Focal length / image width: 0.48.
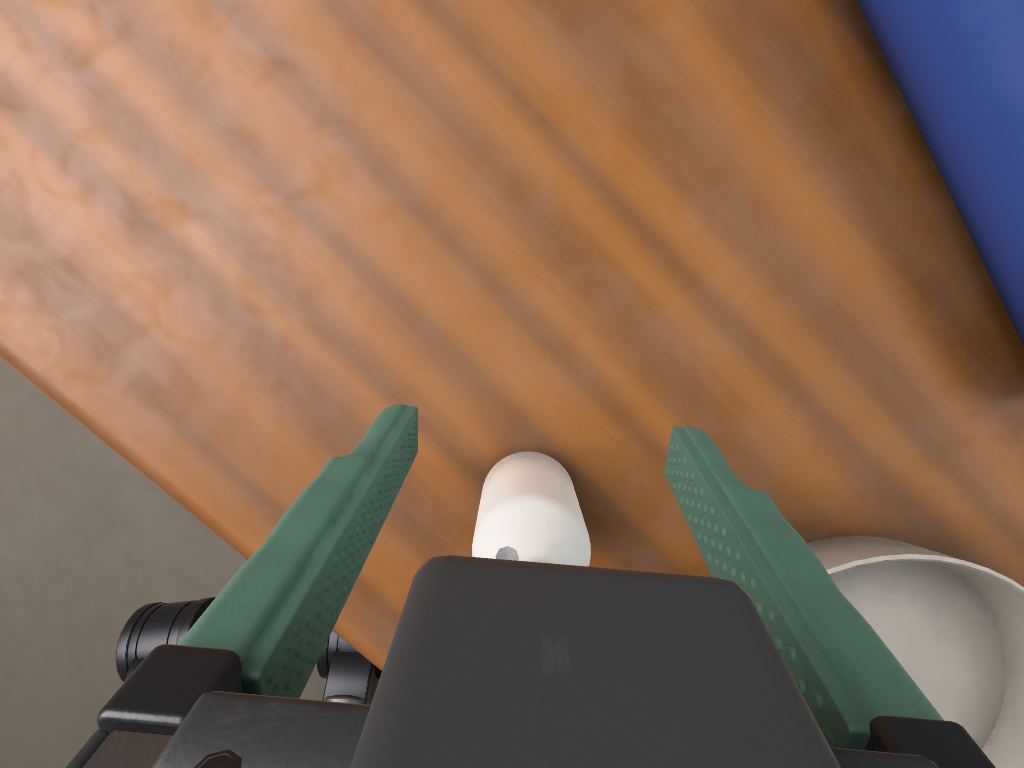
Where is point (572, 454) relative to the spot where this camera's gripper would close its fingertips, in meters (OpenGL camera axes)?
(0.030, -0.028, -0.168)

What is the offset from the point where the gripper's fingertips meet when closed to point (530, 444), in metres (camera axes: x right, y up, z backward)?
(0.002, -0.021, -0.167)

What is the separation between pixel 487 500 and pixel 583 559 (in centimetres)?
6.0

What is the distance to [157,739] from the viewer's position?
0.198ft

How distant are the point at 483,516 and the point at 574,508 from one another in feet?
0.152

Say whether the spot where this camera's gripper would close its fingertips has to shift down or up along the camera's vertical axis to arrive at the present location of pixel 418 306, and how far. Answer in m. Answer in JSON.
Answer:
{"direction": "up", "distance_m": 0.066}

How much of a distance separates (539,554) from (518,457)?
0.321 feet

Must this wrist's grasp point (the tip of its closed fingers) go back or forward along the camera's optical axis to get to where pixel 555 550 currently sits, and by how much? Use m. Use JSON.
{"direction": "forward", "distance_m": 0.064}

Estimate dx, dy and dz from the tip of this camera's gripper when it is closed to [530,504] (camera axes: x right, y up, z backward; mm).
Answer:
(-1, -40, -81)

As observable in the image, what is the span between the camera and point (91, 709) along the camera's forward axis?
1247 mm

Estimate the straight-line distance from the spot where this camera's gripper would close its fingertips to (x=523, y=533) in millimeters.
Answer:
85

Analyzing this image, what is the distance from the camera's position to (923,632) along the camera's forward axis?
0.345m

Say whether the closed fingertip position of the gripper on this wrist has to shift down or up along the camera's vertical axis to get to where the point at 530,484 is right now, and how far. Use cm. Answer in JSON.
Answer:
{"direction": "down", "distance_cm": 3.5}

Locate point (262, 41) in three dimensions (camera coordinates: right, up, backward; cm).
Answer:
(-14.5, 19.9, -30.0)

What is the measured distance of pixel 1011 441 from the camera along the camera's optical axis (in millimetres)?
331

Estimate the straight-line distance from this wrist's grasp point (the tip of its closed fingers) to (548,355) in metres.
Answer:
0.163

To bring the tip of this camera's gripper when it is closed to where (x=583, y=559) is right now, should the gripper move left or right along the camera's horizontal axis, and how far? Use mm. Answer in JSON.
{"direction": "right", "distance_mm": 24}

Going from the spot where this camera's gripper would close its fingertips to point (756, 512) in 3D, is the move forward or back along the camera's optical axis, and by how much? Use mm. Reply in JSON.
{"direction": "back", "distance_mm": 50}

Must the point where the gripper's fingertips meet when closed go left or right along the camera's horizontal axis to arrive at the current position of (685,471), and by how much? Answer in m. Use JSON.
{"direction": "right", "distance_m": 0.039}

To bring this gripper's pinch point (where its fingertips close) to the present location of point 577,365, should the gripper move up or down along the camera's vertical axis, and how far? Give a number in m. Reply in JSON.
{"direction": "up", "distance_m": 0.030}
